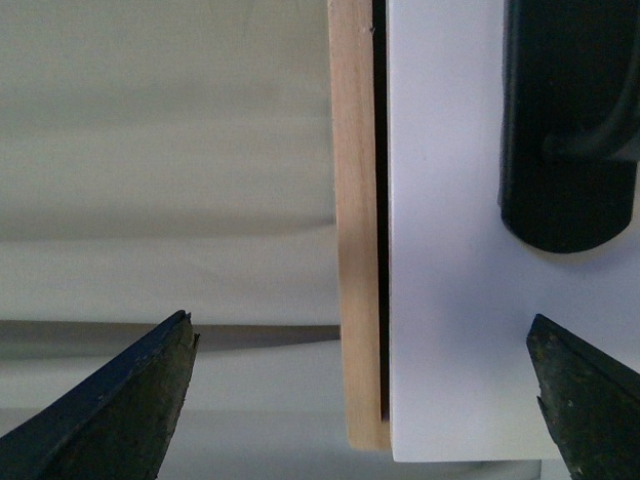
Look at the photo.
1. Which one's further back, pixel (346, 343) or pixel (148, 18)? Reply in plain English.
Comparing how far pixel (346, 343) and pixel (148, 18) are from the camera, the farther is pixel (148, 18).
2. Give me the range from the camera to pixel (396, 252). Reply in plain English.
Pixel (396, 252) appears at a camera distance of 10.4 cm.
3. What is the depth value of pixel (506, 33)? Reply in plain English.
In this image, the depth of pixel (506, 33) is roughly 8.8 cm.
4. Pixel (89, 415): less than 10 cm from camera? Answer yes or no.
yes
